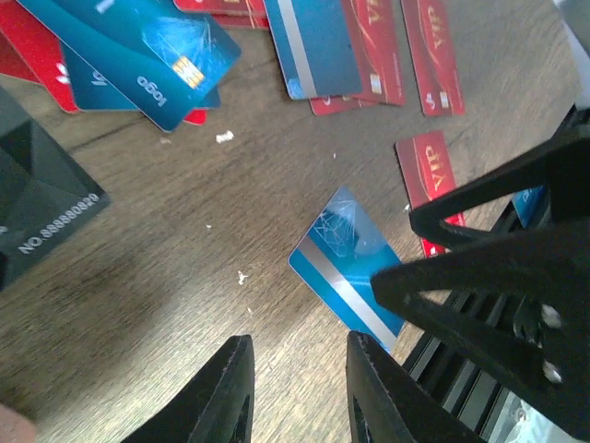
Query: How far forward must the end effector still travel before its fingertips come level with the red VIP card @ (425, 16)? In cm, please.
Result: 21.7 cm
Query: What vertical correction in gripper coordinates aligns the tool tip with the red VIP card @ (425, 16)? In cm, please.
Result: up by 9.9 cm
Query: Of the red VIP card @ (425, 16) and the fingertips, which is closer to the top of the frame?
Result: the red VIP card @ (425, 16)
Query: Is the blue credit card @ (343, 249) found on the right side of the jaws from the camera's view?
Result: yes
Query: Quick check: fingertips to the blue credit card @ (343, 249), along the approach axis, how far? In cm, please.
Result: 9.3 cm
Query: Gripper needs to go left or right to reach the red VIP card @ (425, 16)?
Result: right
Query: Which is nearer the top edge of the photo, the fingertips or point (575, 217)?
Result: point (575, 217)
